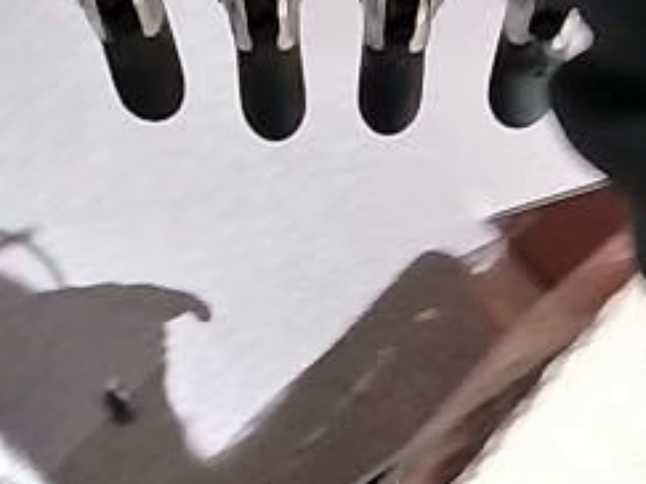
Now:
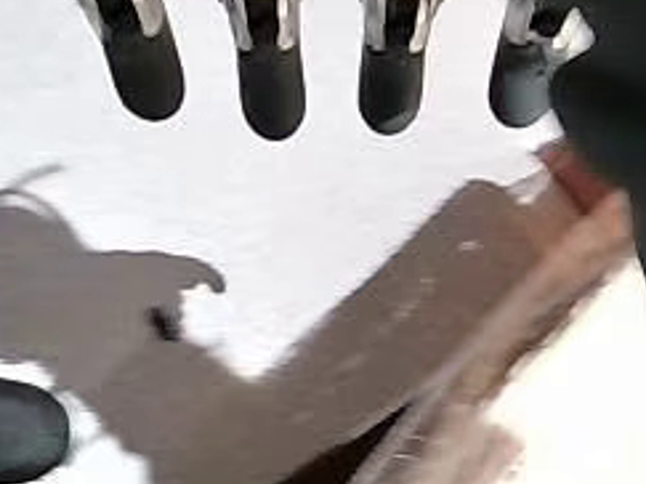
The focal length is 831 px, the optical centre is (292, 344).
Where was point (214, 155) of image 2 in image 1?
[168, 236]
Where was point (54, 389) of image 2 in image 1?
[10, 477]
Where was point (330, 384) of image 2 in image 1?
[291, 459]
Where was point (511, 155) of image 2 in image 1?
[468, 224]
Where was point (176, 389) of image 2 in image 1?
[133, 472]
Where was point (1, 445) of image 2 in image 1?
out of view
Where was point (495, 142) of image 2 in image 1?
[448, 212]
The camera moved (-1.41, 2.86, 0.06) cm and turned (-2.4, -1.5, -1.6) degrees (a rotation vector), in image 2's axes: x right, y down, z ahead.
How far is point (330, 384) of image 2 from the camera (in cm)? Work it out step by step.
Same point in image 1: (291, 459)
Lens distortion: small
Corrected for the turn = (291, 459) rotated by (2.4, 1.5, 1.6) degrees = (310, 424)
Disparity in y = 424 - 384 = 40 px
Pixels from centre = 424 - 344 = 80 px
Depth = (focal length · move down - pixels from centre · move ahead) / disparity = (831 · 2.86 - 80 · 0.06) / 40 = (2376.66 - 4.8) / 40 = 2371.86 / 40 = 59.3 cm
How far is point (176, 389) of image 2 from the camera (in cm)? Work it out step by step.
Same point in image 1: (133, 472)
Lens distortion: small
Corrected for the turn = (133, 472) rotated by (2.4, 1.5, 1.6) degrees = (153, 432)
Disparity in y = 432 - 389 = 43 px
Pixels from centre = 432 - 344 = 88 px
Depth = (focal length · move down - pixels from centre · move ahead) / disparity = (831 · 2.86 - 88 · 0.06) / 43 = (2376.66 - 5.28) / 43 = 2371.38 / 43 = 55.1 cm
